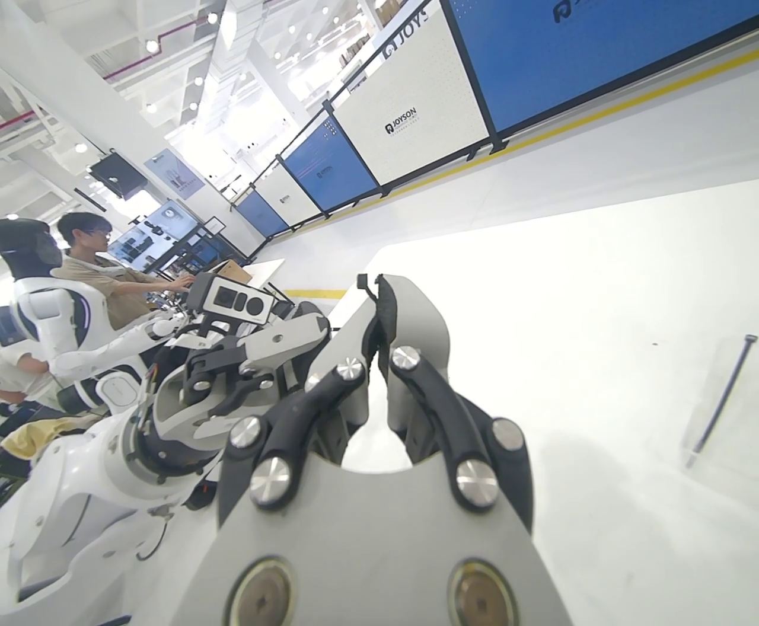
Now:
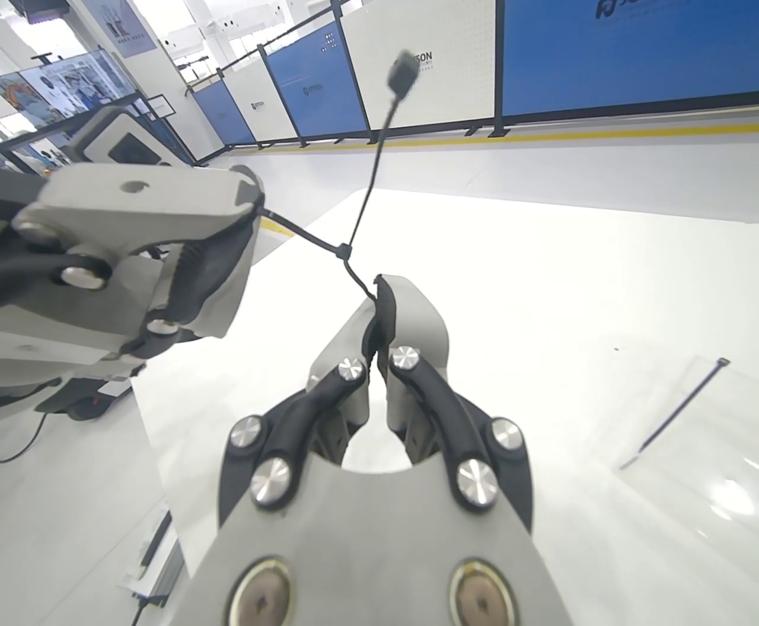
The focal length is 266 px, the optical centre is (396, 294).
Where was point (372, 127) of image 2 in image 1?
[381, 183]
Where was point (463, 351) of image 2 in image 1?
[503, 378]
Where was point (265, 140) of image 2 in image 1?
[296, 223]
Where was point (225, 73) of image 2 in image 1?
[256, 184]
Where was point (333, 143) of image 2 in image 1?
[351, 207]
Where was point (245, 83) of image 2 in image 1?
[272, 186]
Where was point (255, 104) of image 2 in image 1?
[282, 199]
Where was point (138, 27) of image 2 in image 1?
[190, 175]
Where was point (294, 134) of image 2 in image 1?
[318, 210]
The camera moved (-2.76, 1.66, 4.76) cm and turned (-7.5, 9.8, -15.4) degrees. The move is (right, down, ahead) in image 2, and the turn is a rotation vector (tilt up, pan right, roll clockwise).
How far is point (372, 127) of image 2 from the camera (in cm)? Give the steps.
In image 1: (381, 183)
Lens distortion: small
Corrected for the turn = (381, 183) rotated by (7.5, -9.8, 15.4) degrees = (370, 131)
Disparity in y = 131 - 127 = 4 px, too small to triangulate
Depth by eye ≈ 288.4 cm
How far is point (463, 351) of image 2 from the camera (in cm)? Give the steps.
In image 1: (503, 378)
Lens distortion: small
Corrected for the turn = (503, 378) rotated by (7.5, -9.8, 15.4) degrees = (432, 356)
Disparity in x = 432 - 463 = -31 px
Pixels from centre = 432 - 396 = 36 px
Depth = (focal length × move right - pixels from centre × move ahead) / disparity = (266 × (-2.76) - 36 × 4.76) / (-31) = (-734.16 - 171.36) / (-31) = -905.52 / (-31) = 29.2 cm
